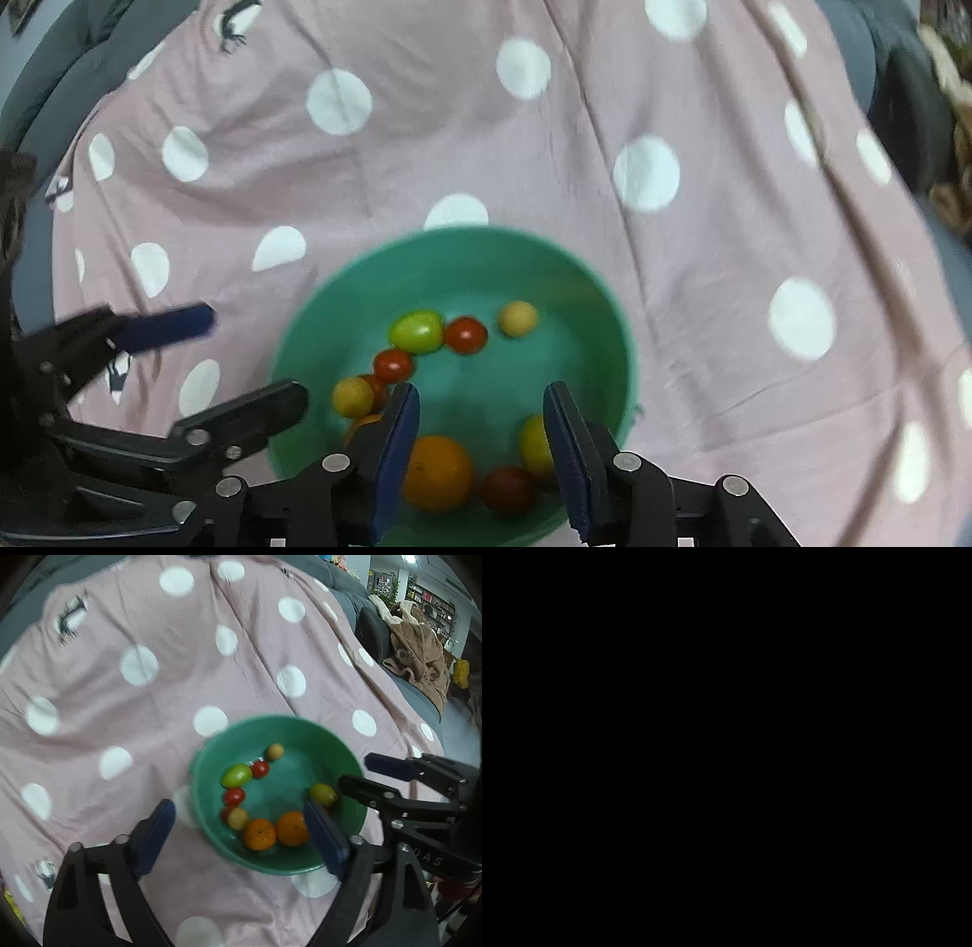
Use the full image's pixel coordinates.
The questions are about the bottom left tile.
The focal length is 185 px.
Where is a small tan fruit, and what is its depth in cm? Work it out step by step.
Location: (274, 752)
Endpoints: (265, 756), (283, 747)
Size in the image = sqrt((283 - 265)**2 + (756 - 747)**2) = 20 px
Actual size ~ 3.1 cm
Depth = focal length * actual size / size in the image = 185 * 3.1 / 20 = 28.7 cm
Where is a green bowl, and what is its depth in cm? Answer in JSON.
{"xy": [331, 748], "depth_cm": 24.3}
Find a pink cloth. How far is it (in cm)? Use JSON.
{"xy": [150, 711], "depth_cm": 30.9}
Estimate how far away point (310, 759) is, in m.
0.282
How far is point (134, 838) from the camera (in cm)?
7.0
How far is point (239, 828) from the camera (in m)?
0.217
